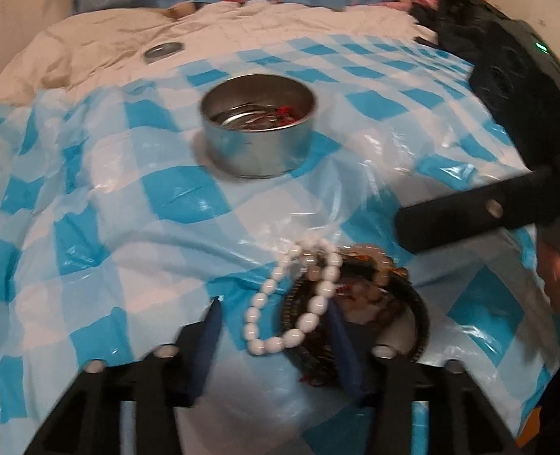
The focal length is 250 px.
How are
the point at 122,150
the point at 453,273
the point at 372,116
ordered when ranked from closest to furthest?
the point at 453,273
the point at 122,150
the point at 372,116

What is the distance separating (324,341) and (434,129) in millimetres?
263

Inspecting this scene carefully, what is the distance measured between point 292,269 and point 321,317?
0.043m

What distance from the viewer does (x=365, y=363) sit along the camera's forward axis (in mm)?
70

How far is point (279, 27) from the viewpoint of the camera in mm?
540

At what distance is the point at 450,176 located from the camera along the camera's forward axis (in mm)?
194

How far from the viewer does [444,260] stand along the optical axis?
0.147 m

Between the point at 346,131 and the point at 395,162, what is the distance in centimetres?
5.3

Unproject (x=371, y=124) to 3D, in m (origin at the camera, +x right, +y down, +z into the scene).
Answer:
(0.089, -0.102, 0.221)

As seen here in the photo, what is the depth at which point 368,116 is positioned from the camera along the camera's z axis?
0.745 feet

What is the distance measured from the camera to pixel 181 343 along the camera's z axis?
0.080 m

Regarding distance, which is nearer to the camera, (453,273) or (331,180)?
(453,273)

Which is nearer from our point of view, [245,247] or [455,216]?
[455,216]

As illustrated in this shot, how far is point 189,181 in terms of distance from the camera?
0.186 meters

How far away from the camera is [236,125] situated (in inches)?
8.73

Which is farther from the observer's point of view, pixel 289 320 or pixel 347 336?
pixel 289 320

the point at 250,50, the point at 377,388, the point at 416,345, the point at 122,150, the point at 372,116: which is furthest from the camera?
the point at 250,50

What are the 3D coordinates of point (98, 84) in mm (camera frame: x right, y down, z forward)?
(-397, -325, 380)

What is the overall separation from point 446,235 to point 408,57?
572 mm

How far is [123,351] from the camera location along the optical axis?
10.8 cm

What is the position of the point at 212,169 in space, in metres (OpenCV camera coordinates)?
(-0.056, -0.049, 0.203)

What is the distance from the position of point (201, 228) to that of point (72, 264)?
11.0 centimetres

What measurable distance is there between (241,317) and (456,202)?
11.9 cm
